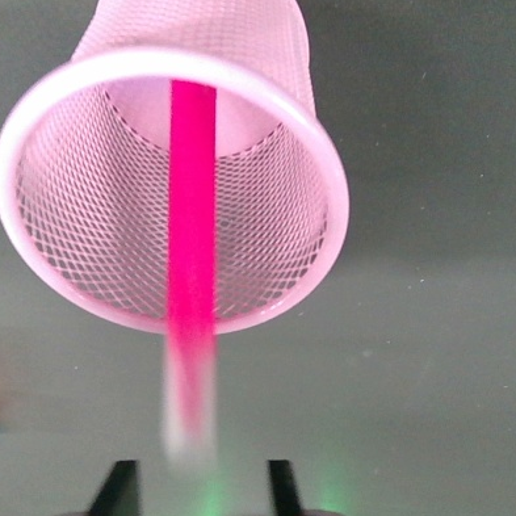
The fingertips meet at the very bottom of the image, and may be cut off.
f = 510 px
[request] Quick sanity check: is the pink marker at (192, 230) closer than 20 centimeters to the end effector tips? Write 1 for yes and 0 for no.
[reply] 1
